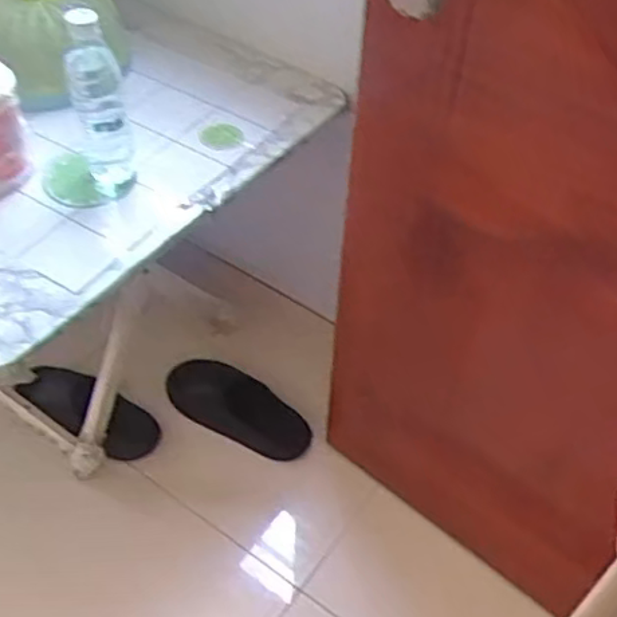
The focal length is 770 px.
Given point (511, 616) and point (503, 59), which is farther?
point (511, 616)

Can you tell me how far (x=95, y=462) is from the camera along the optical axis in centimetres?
127.0

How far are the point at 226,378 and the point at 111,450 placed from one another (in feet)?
0.779

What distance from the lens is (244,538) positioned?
1.274 meters

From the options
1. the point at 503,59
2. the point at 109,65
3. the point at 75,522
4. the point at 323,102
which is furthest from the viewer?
the point at 75,522

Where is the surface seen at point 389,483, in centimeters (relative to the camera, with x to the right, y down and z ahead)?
(13.2, 28.5, 126.1)

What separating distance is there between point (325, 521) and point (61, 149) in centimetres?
70.9

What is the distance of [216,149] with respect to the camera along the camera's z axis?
3.510 ft

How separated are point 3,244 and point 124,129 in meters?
0.213

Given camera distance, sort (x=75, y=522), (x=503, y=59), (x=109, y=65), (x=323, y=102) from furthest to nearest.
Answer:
(x=75, y=522), (x=323, y=102), (x=109, y=65), (x=503, y=59)

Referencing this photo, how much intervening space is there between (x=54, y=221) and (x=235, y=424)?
0.550 m

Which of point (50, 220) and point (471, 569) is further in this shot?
point (471, 569)

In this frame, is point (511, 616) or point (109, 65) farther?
point (511, 616)

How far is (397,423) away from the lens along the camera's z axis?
1.182 m

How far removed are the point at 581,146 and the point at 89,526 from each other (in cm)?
98.7

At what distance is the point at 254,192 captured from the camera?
1035 mm

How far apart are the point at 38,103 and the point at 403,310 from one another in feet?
1.938

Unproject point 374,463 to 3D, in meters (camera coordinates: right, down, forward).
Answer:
(0.107, 0.250, 1.251)

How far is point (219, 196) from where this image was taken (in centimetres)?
100.9

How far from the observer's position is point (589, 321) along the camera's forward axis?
2.714 feet

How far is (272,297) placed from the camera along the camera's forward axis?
1507 millimetres

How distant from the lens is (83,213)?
38.75 inches

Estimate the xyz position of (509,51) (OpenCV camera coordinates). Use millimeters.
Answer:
(182, -233, 700)
